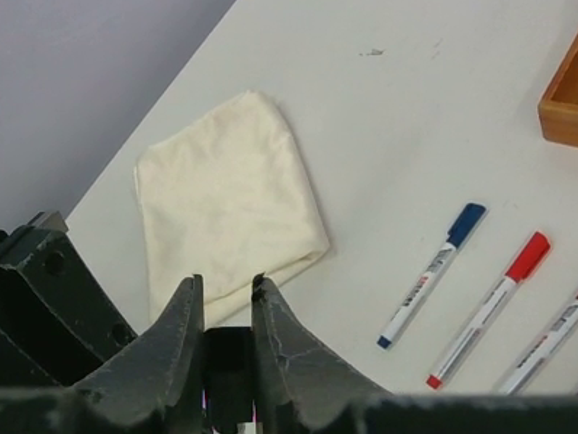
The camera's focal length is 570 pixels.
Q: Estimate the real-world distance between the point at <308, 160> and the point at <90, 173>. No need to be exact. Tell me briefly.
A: The distance is about 370 millimeters.
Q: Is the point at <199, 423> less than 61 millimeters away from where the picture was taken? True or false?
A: False.
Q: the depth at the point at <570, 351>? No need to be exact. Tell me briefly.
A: Approximately 400 millimeters.
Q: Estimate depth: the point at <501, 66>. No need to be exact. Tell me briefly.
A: 535 millimeters, roughly.
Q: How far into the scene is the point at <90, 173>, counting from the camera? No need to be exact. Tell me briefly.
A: It's roughly 795 millimeters from the lens.
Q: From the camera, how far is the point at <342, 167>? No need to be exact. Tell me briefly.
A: The depth is 561 millimeters.
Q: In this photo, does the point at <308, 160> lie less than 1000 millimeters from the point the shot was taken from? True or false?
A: True.
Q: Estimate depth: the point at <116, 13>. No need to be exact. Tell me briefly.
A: Depth: 728 millimeters.
